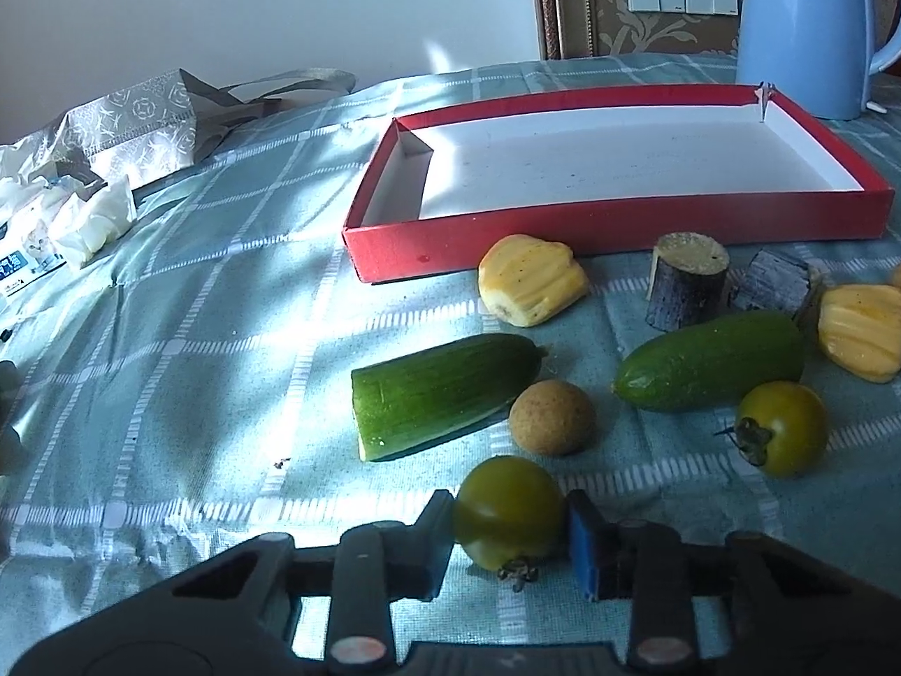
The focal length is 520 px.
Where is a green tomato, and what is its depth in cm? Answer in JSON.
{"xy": [507, 522], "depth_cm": 13.4}
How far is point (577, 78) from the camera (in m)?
0.509
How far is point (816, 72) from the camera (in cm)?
38.6
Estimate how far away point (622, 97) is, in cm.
36.6
